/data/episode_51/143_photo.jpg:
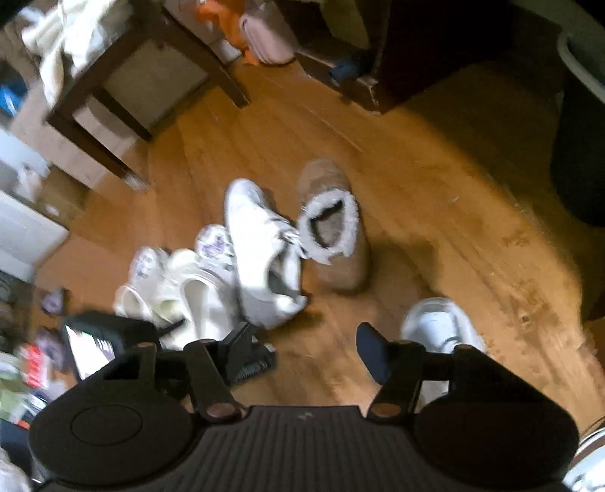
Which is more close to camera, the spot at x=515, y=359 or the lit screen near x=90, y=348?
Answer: The lit screen near x=90, y=348, I think.
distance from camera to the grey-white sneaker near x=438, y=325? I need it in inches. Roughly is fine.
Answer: The grey-white sneaker near x=438, y=325 sits about 12 in away.
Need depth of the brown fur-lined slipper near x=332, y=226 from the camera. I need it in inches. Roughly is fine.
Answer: Depth: 15 in.
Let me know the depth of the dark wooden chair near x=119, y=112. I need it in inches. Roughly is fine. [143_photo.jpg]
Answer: 32 in.
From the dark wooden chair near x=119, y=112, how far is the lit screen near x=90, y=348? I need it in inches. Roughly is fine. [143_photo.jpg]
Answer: 42 in
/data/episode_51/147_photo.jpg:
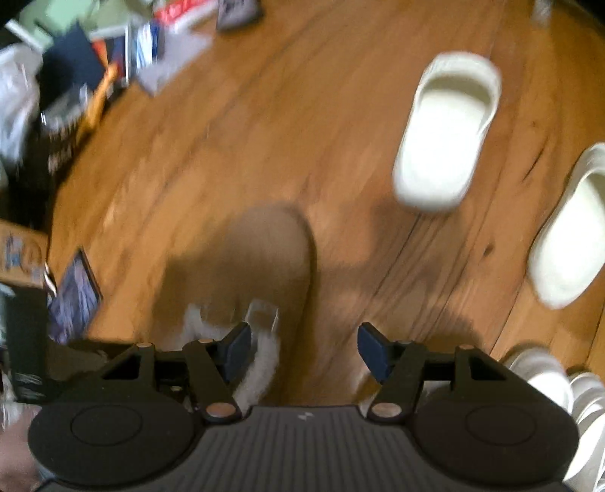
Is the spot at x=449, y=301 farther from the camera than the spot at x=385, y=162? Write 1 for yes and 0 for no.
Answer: 0
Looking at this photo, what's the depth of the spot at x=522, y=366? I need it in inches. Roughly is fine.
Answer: 8 in, roughly.
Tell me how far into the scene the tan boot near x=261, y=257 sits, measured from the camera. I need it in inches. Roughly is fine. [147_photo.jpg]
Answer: 13 in.
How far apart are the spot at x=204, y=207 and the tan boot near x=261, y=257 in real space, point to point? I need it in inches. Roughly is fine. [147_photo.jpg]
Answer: Approximately 4 in.
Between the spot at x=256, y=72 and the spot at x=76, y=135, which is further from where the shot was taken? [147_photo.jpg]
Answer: The spot at x=76, y=135 lies farther out.
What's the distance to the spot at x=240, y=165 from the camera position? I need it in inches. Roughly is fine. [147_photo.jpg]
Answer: Maybe 14 in.
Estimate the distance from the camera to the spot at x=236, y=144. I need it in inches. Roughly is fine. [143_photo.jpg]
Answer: Looks like 26 in.
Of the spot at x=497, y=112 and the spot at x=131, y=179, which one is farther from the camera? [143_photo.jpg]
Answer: The spot at x=131, y=179, I'd say.
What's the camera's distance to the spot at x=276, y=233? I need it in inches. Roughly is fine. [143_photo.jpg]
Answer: 16 in, roughly.
